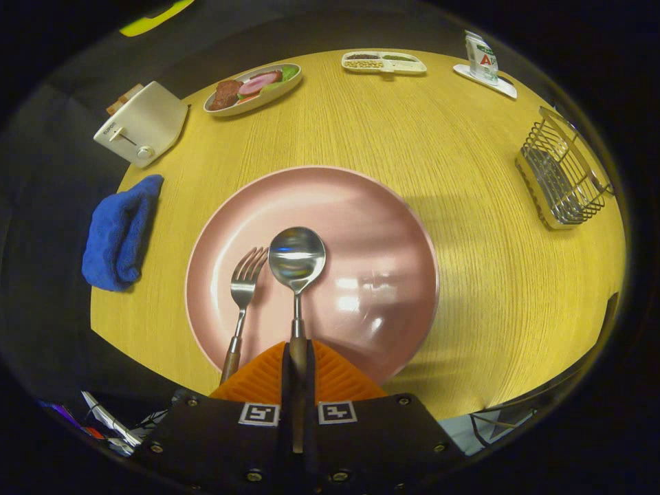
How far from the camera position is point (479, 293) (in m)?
0.137

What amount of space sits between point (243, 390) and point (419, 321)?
118 mm

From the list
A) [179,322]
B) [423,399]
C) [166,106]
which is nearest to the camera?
[423,399]

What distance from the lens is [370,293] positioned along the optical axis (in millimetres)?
156

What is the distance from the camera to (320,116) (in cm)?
24.1

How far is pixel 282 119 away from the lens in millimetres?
254

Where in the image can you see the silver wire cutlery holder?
(563,175)

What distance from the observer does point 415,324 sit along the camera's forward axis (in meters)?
0.136

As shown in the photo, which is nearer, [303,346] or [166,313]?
[303,346]

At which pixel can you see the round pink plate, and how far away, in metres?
(390, 227), 0.165 metres

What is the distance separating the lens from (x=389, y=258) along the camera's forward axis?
160 mm

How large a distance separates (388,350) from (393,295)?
46 mm

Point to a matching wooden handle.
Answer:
(231, 363)

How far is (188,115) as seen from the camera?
0.341 metres

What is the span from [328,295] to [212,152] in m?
0.285

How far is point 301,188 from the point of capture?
7.46 inches

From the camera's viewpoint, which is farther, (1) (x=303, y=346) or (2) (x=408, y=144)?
(2) (x=408, y=144)

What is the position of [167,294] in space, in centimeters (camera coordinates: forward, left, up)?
(19.5, 18.1, -6.1)

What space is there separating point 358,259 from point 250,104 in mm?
307

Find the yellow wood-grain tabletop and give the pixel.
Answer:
(474, 137)

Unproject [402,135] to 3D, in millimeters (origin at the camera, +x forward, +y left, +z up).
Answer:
(204, -84, 139)
